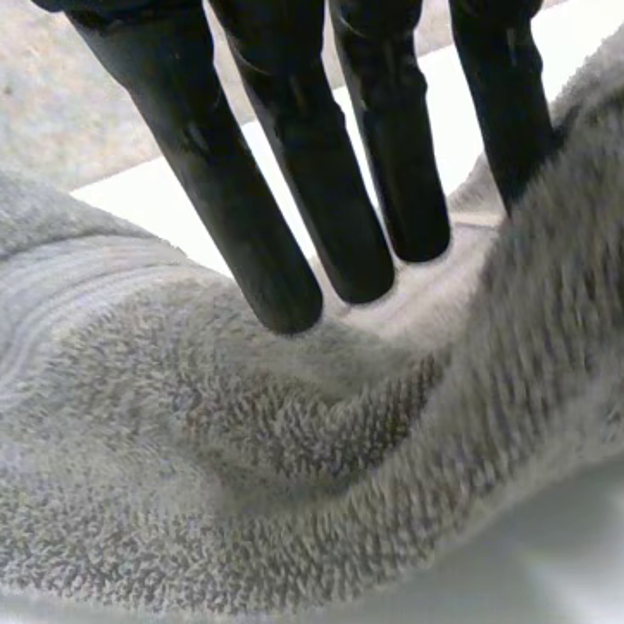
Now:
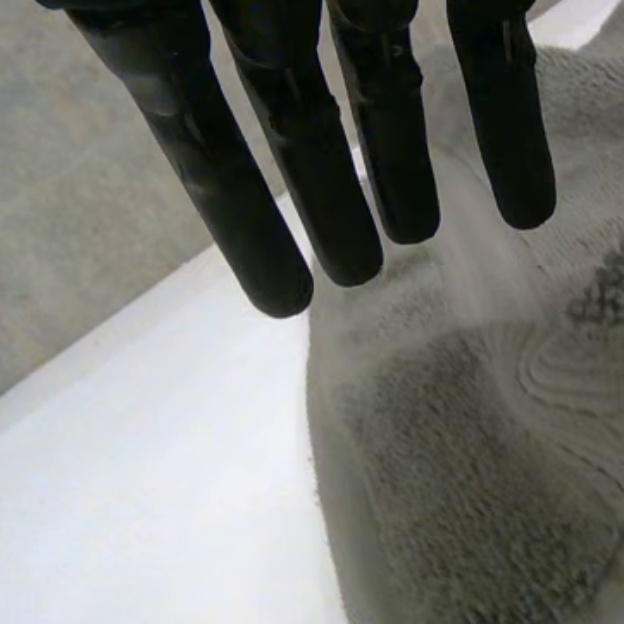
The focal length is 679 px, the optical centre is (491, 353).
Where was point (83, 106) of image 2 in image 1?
out of view
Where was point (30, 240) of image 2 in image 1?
out of view
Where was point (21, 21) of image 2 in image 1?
out of view
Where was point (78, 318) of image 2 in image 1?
out of view
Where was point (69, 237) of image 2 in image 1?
out of view
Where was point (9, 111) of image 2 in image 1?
out of view
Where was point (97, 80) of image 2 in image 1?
out of view
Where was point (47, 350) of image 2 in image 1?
out of view
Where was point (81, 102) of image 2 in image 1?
out of view
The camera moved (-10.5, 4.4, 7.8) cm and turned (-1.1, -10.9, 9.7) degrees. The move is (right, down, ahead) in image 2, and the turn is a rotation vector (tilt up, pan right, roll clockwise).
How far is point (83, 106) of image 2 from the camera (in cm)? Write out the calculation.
In image 1: out of view, so can't triangulate
Depth ≈ 56.6 cm
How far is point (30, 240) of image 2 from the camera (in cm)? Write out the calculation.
In image 1: out of view, so can't triangulate
Depth ≈ 58.3 cm
